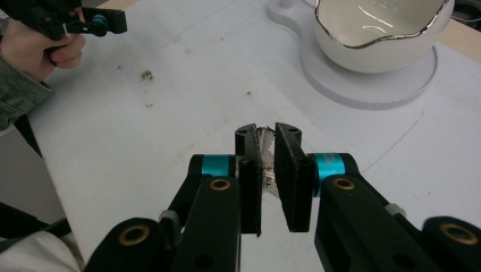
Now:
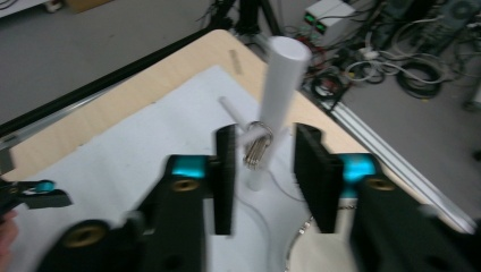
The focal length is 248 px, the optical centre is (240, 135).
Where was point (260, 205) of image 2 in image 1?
[292, 15]
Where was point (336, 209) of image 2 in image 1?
on the gripper
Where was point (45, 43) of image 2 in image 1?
hidden
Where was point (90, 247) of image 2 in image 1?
on the gripper
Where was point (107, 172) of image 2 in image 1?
[160, 14]
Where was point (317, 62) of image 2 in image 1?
hidden
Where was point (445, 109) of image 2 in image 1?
out of view
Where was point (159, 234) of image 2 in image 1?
on the gripper
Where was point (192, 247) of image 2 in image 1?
on the gripper
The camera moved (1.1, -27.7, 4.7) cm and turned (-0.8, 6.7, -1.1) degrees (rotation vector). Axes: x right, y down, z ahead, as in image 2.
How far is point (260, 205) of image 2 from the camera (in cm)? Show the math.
In image 1: (292, 15)
Lens distortion: small
Without the rotation = (292, 15) rotated by (0.8, -6.7, 1.1) degrees = (265, 14)
Parallax in y = 14 - 205 = -191 px
Pixels from centre = 14 - 135 = -121 px
Depth = (focal length · move down - pixels from centre · move ahead) / parallax = (248 · (-27.7) - (-121) · 4.7) / (-191) = (-6869.6 - (-568.7)) / (-191) = -6300.9 / (-191) = 33.0 cm
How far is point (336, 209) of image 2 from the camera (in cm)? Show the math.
In image 1: it moves with the camera, so can't triangulate
Depth by eye ≈ 8.0 cm
